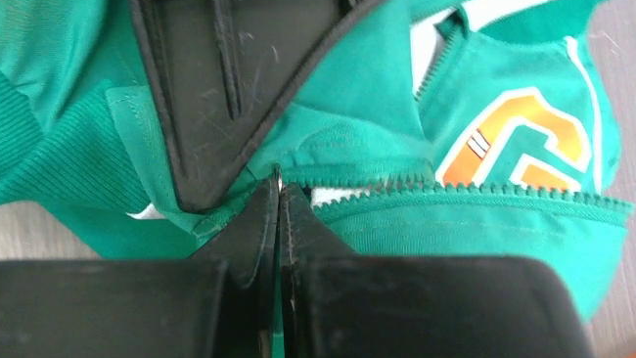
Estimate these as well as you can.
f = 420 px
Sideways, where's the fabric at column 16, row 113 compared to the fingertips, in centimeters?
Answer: 9.0 cm to the left.
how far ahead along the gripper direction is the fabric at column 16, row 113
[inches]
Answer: 0.7 in.
